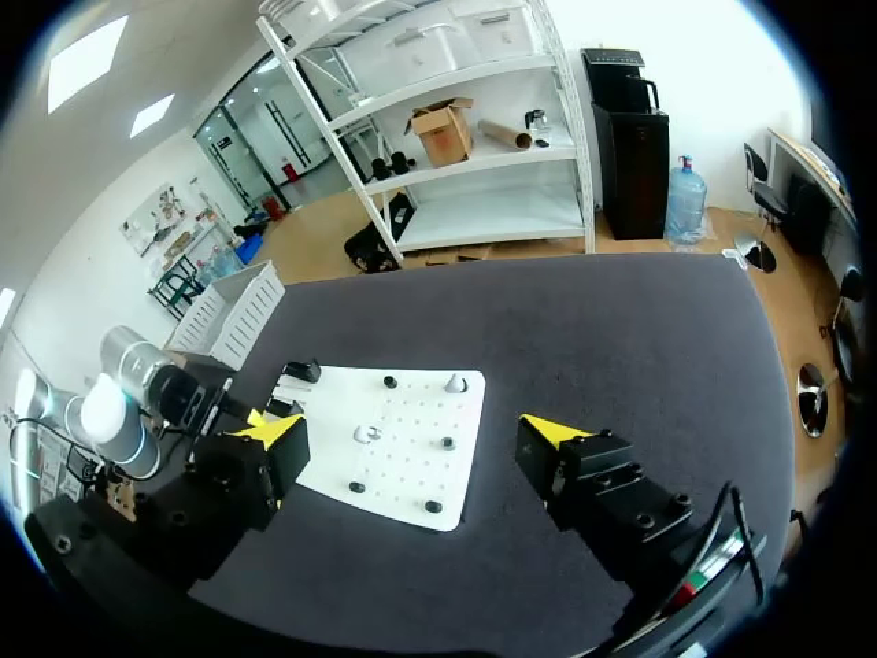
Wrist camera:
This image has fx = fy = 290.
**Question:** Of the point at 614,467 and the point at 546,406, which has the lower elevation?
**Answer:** the point at 546,406

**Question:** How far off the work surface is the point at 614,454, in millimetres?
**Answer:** 174 millimeters

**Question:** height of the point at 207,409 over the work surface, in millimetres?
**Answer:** 93 millimeters

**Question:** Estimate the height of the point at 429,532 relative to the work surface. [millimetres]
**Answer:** 0 millimeters

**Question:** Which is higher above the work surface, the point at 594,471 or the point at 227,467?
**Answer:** the point at 227,467

